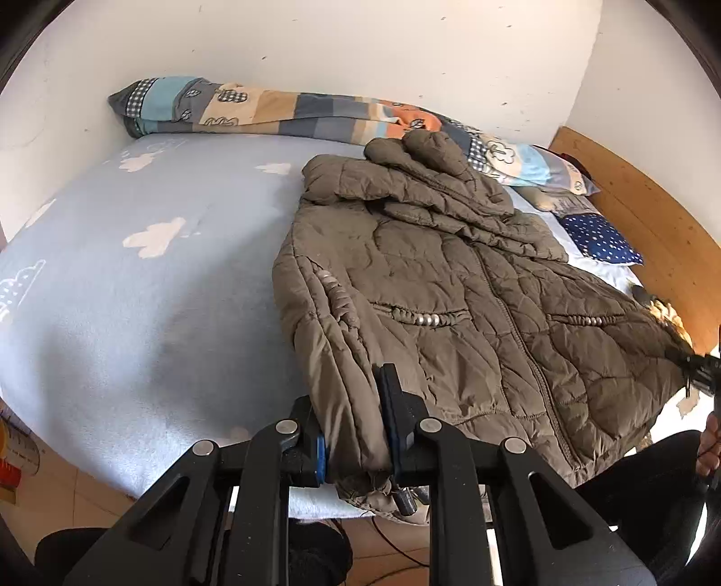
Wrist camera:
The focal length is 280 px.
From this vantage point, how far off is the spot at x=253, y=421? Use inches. 7 inches
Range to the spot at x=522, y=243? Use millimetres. 409 millimetres
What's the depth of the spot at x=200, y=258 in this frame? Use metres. 0.29 metres
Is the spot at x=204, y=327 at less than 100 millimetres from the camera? No
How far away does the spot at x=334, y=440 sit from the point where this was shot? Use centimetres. 8 centimetres
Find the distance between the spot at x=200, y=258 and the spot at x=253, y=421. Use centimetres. 21 centimetres
